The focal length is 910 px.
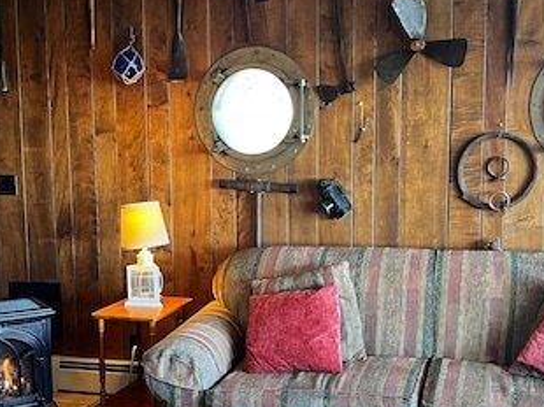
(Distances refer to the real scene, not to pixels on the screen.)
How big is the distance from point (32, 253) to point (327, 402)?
206cm

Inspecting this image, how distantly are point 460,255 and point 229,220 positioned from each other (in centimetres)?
112

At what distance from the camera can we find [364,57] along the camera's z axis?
416cm

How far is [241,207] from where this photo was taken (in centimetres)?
438

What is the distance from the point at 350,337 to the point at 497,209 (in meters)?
0.90

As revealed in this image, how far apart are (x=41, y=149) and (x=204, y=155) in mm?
889

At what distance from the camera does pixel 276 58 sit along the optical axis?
426 cm

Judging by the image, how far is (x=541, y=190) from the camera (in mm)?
4000

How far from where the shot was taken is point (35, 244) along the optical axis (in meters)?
4.69

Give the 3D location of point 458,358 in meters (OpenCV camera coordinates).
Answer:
(0.77, 0.64, 3.76)

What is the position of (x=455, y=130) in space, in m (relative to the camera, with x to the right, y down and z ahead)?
(0.81, -0.32, 4.08)

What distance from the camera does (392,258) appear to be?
13.2 ft

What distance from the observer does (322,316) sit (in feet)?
12.0

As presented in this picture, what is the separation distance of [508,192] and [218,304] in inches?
54.2

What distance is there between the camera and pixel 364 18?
4150 millimetres

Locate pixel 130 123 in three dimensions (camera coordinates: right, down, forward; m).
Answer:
(-0.70, -0.39, 4.50)

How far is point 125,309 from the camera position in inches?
162

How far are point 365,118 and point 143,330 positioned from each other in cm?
153
